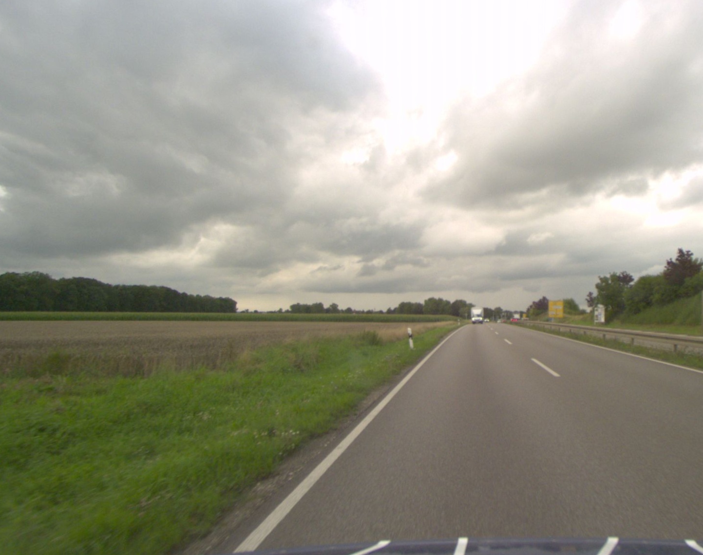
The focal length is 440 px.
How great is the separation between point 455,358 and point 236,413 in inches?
362

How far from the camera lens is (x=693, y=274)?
5138 cm

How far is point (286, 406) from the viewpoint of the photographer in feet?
29.2

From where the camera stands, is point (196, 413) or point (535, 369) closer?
point (196, 413)

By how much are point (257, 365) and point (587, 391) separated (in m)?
8.78

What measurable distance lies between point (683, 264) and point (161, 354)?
213 ft

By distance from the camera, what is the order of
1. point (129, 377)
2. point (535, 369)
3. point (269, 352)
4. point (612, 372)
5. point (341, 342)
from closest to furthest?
point (612, 372) < point (535, 369) < point (129, 377) < point (269, 352) < point (341, 342)

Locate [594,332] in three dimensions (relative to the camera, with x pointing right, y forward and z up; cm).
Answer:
(1273, 2082, -283)

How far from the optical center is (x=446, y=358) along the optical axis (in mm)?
15974

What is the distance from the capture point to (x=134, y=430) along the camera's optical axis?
739cm

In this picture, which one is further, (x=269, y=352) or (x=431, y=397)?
(x=269, y=352)

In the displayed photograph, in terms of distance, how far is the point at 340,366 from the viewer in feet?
50.3

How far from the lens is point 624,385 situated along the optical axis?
27.9 ft

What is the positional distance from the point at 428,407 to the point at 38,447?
5.23 metres

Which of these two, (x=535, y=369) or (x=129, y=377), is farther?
(x=129, y=377)

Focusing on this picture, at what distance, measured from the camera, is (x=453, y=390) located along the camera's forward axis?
30.1ft

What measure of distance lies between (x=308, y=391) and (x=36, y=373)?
22.2 ft

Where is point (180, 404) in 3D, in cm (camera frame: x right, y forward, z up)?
(-295, 900, -237)

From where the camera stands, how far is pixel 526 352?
1692cm

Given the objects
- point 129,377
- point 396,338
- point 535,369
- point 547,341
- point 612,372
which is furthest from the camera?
point 396,338

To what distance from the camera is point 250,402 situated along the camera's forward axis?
394 inches

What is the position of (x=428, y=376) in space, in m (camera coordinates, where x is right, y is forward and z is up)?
(2.15, 11.67, -2.66)

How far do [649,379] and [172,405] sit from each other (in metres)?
10.1
